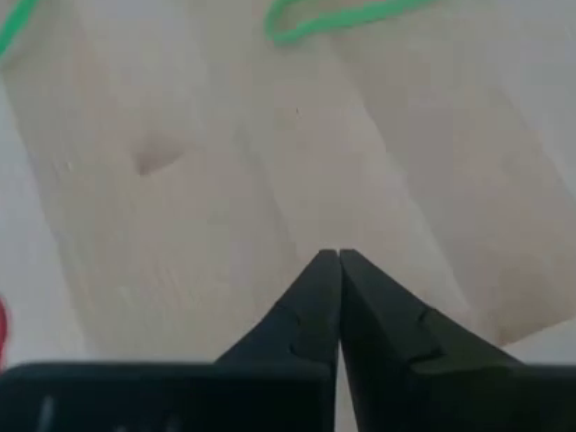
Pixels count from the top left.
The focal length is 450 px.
- Roughly how far is the point at <432, 188> from the point at <294, 197> in the actual scene? Answer in cm. Answer in JSON.
- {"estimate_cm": 5.0}
- Length of the straight line joining the point at <224, 126> and the point at <101, 17>? Answer in cm. Answer in JSON.
- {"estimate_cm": 8.2}
- Say whether the point at <28, 306> is located less than 8 cm from the camera that shot this. Answer in JSON.
- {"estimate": false}
- what is distance of the point at <101, 17> to the camera
Answer in cm. Answer in JSON.
- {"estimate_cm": 20.2}
- the point at <101, 150> further from lens than the point at <432, 188>
Answer in JSON.
- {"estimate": true}
- How far apart, point to point, are the point at <28, 306> and the point at <101, 150>? Answer in cm. Answer in JSON.
- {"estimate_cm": 7.2}
- what is distance of the point at <224, 126> to the camera
Answer in cm. Answer in JSON.
- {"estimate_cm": 18.2}
